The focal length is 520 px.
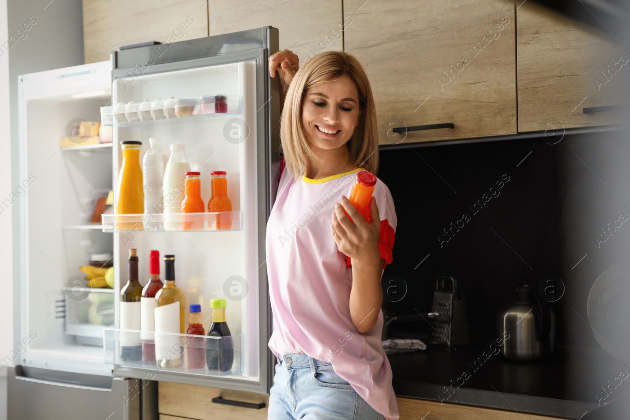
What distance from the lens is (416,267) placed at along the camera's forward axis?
1649 millimetres

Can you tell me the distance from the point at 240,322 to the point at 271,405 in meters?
0.28

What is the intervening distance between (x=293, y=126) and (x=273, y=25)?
0.56 meters

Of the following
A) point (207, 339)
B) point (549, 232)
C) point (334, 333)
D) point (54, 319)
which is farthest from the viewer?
point (54, 319)

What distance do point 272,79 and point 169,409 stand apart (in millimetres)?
938

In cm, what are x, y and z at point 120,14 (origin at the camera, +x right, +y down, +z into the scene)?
(-66, -66, 175)

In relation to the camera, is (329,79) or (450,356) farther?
(450,356)

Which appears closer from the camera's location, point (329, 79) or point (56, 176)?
point (329, 79)

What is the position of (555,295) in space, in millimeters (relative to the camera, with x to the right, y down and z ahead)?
(685, 242, 1475)

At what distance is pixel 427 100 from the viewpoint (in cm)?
133

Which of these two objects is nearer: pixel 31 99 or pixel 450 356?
pixel 450 356

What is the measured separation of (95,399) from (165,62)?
96 centimetres

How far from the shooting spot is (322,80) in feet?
3.40

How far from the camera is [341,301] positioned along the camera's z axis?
1006mm

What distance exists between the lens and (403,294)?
1657 mm

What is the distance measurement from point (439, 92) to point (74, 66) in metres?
1.21

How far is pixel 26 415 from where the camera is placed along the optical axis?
1.61 metres

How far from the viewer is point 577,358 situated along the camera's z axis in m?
1.26

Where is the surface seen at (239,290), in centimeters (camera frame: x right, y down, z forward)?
(-19, 20, 130)

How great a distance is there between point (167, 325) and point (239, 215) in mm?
343

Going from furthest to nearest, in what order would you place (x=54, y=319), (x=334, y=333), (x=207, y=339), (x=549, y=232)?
(x=54, y=319)
(x=549, y=232)
(x=207, y=339)
(x=334, y=333)

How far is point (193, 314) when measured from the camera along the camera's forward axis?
1302 millimetres

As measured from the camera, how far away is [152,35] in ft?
5.52
